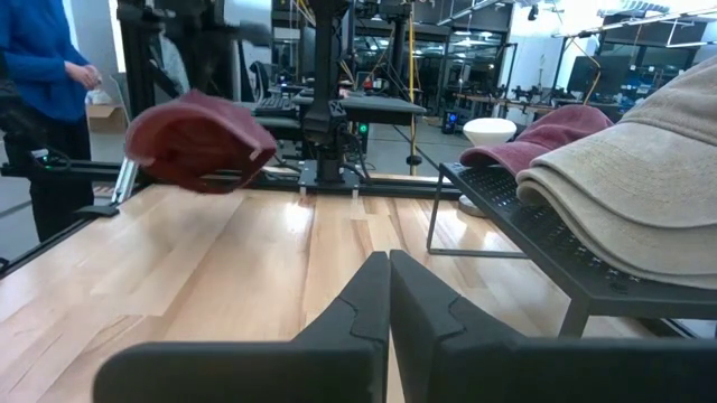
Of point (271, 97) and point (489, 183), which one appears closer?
point (489, 183)

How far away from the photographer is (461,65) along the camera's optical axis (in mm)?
4543

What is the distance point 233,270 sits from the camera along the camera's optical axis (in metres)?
0.457

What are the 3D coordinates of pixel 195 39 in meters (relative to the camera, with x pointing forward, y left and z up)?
(0.450, 0.200, 0.204)

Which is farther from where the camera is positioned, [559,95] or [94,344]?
[559,95]

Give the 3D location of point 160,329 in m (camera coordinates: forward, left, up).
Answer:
(0.346, 0.188, -0.121)

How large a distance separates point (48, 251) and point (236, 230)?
235mm

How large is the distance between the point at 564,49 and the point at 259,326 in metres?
5.065

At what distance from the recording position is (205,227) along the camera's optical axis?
22.23 inches

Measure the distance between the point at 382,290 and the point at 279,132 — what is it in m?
1.249

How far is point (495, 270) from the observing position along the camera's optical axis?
50.9cm

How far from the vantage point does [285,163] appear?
890 millimetres

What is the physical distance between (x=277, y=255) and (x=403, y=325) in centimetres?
43.2

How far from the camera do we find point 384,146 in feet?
12.215

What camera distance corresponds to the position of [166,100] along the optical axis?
27.51 inches

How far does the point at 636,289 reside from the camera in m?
0.220

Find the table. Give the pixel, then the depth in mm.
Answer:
(235, 269), 457 mm
